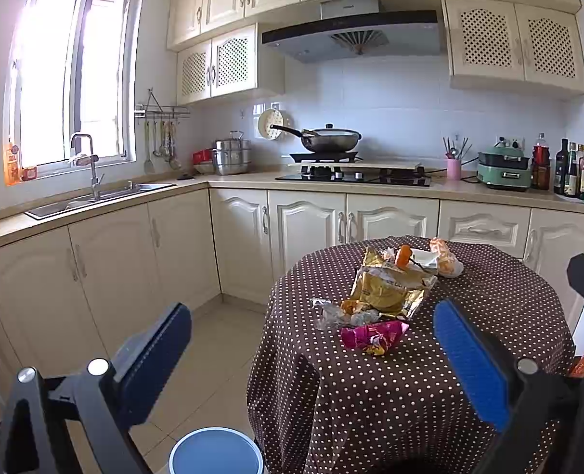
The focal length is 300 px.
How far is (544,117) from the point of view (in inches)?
44.04

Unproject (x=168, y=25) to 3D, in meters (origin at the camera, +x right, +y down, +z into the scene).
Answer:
(-0.960, -1.549, 1.661)

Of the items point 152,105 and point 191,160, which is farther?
point 191,160

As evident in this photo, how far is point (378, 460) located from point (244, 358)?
1.149 meters

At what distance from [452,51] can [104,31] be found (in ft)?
7.096

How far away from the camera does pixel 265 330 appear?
0.508 metres

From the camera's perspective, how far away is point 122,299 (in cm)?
119.2

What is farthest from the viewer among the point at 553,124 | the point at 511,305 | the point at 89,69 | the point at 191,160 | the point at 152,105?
the point at 191,160

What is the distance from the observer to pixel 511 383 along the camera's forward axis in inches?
2.37

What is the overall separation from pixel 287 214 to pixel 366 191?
1.363ft

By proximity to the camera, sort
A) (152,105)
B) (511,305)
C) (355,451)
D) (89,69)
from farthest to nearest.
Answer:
1. (152,105)
2. (89,69)
3. (511,305)
4. (355,451)

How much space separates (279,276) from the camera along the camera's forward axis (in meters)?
1.588

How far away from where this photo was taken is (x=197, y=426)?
3.080 ft

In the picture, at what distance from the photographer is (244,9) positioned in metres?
1.365

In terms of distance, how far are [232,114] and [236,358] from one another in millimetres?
1677

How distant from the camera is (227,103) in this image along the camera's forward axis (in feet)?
6.698

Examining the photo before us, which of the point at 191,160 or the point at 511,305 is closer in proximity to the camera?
the point at 511,305

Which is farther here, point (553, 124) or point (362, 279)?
point (553, 124)

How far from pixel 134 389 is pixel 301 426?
0.471m

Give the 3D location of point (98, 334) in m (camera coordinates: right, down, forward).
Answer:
(-0.868, 0.444, 1.073)

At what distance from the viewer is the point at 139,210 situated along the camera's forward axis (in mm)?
1245

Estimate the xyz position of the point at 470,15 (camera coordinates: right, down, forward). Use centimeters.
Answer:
(85.1, -107.0, 93.5)

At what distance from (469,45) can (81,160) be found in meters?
2.068
